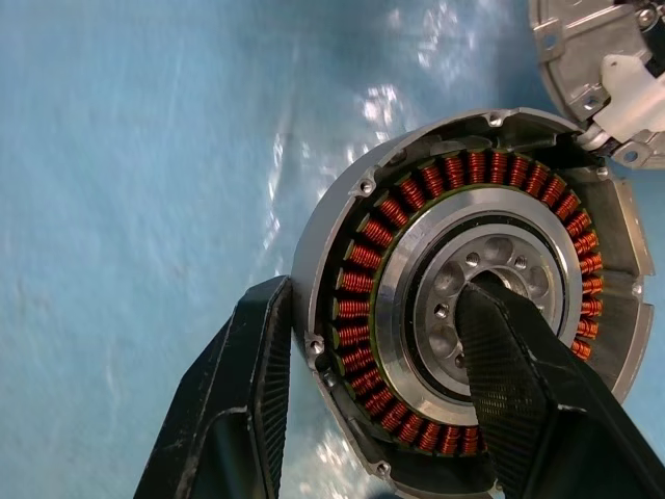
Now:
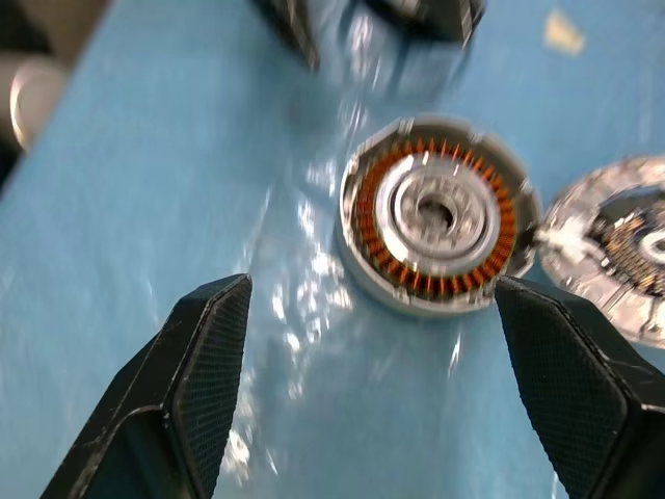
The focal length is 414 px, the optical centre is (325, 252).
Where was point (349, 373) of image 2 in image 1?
hidden
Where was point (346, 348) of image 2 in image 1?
hidden
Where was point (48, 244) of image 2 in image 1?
[64, 214]
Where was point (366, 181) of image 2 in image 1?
moved
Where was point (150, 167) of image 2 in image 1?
[150, 94]
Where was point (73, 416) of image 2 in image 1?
[134, 400]
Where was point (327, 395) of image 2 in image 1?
hidden
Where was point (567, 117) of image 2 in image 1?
out of view
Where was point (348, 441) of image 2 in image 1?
hidden
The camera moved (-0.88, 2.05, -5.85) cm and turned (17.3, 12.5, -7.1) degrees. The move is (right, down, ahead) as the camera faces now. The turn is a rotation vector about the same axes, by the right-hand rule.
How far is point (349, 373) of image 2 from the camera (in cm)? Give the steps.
Same point in image 1: hidden, so can't triangulate
Depth by eye ~ 19.6 cm
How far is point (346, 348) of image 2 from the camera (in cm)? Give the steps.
Same point in image 1: hidden, so can't triangulate
Depth by eye ~ 19.9 cm
